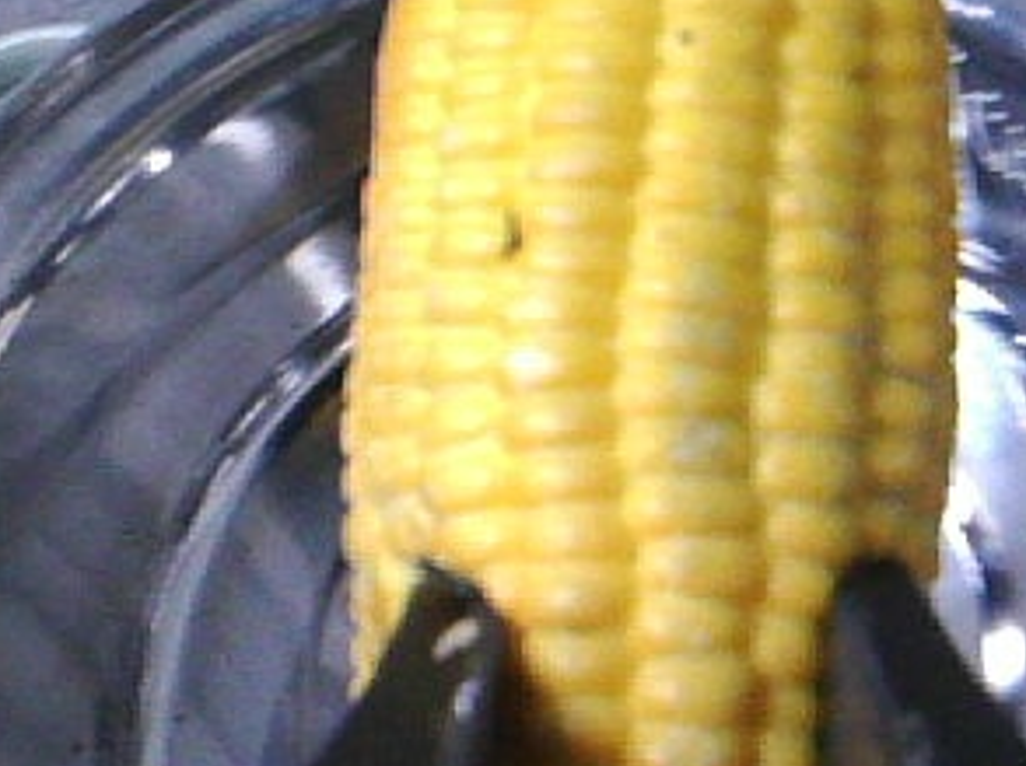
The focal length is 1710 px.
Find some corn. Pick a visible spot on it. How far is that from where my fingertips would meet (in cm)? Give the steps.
Where the fingertips would meet: at (622, 690), depth ≈ 11.7 cm
Corn: at (649, 369), depth ≈ 10.3 cm
Ahead = object depth - fingertip depth = 10.3 - 11.7 = -1.4 cm
Right of the fingertips ≈ 0.2 cm
Down from the fingertips ≈ -2.3 cm
Straight-line distance = sqrt(ahead^2 + right^2 + down^2) = sqrt((-1.4)^2 + 0.2^2 + (-2.3)^2) = 2.7 cm
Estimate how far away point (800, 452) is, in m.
0.103
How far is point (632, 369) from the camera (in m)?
0.103
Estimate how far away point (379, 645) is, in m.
0.108
